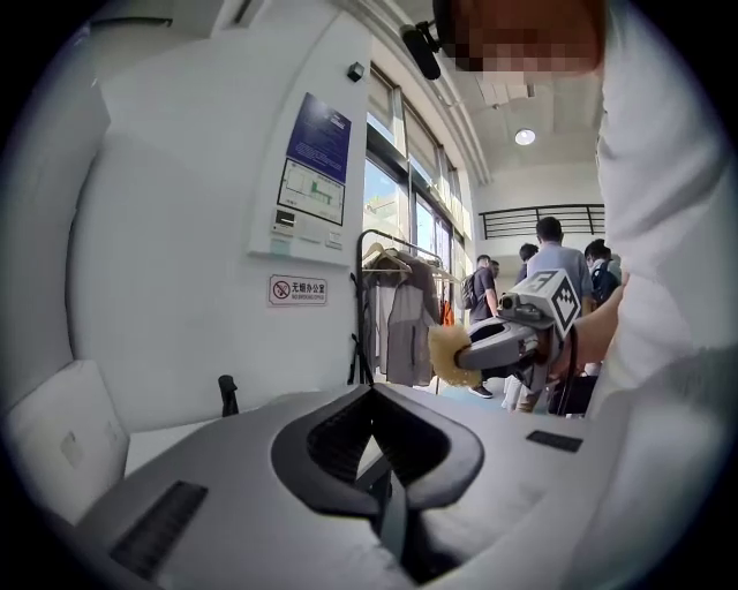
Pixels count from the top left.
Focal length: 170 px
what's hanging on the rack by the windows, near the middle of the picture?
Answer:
it's a grey jacket on a hanger.
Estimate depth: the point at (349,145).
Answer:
75.3 cm
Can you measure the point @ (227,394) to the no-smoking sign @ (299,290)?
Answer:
43.0 cm
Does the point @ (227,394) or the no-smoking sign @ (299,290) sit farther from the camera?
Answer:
the no-smoking sign
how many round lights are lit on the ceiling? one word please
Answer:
one
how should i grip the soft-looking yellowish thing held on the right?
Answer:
gently, without squeezing it hard
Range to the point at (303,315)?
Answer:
66.6 cm
